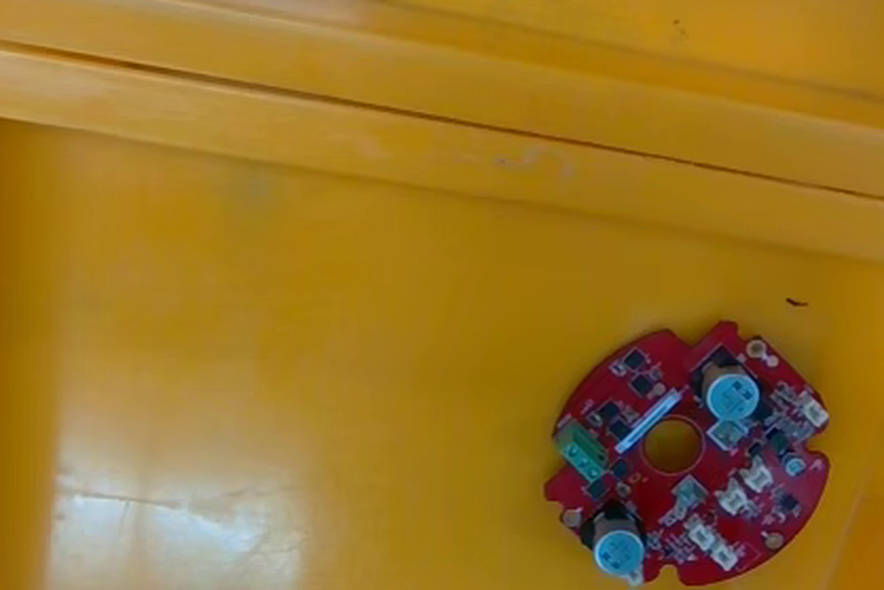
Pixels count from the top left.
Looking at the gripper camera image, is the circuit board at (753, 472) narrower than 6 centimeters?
nope
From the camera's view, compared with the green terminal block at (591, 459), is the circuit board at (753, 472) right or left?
right
